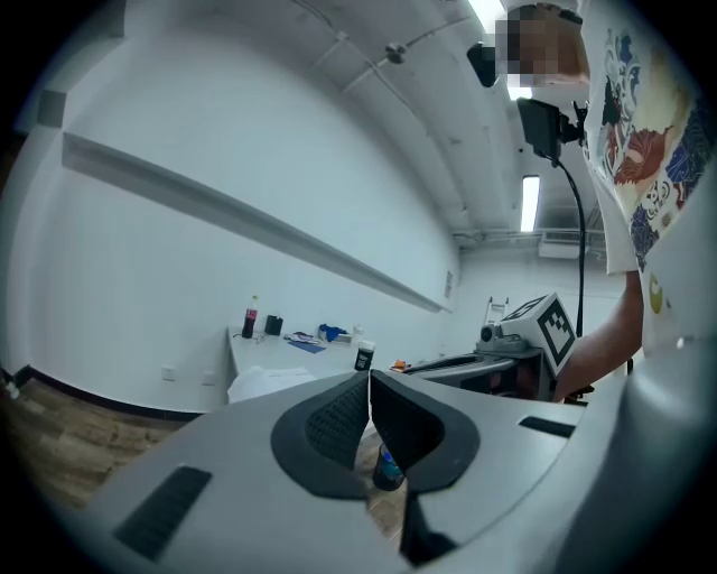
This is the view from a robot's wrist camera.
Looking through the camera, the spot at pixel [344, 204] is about 53.1 in away.
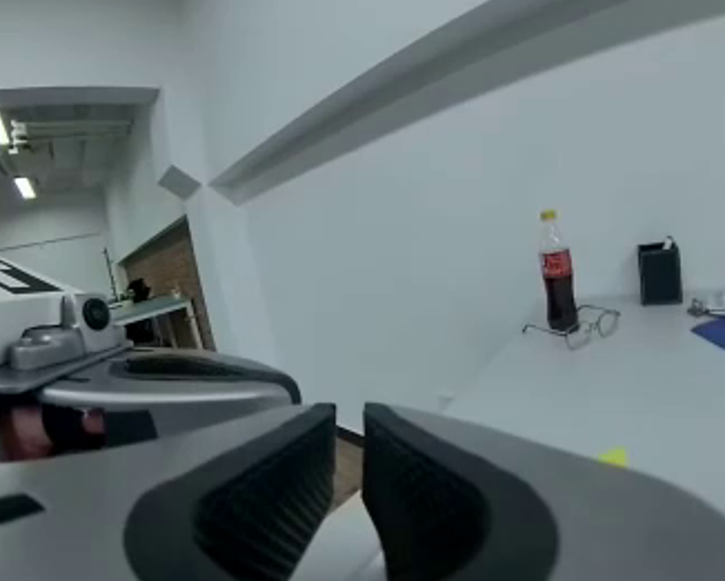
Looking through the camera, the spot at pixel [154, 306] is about 117.3 in away.
